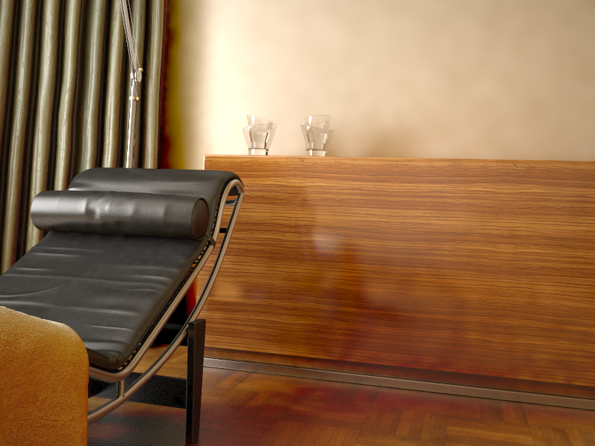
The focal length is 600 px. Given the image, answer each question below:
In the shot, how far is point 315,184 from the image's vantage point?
2467mm

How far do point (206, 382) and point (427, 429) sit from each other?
2.87ft

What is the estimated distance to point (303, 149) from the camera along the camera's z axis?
2933 mm

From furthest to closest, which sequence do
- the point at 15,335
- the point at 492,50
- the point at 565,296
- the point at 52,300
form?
the point at 492,50, the point at 565,296, the point at 52,300, the point at 15,335

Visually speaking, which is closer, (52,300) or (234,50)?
(52,300)

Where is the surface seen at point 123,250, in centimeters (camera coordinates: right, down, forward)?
(-53, 8, 187)

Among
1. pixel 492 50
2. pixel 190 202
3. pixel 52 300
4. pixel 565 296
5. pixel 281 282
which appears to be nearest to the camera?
pixel 52 300

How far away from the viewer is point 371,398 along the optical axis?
2257 millimetres

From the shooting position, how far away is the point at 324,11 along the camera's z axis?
290cm

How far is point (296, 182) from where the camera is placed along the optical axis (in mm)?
2488

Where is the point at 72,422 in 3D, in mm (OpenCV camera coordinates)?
(-429, 377, 1198)

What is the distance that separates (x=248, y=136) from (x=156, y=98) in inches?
22.6

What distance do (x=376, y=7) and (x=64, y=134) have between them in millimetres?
1569

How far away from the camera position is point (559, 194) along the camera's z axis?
2.22 metres

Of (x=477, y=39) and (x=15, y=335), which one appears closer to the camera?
(x=15, y=335)

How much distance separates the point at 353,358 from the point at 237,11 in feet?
5.90

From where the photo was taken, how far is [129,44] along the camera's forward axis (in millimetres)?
2322

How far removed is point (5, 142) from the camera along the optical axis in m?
2.71

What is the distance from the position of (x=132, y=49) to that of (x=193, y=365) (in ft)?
4.19

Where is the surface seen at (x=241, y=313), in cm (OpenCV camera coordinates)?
(-23, 37, 256)

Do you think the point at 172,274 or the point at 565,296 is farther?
the point at 565,296

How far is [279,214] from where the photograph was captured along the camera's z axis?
2509 millimetres

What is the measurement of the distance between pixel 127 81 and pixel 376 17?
1.23 m
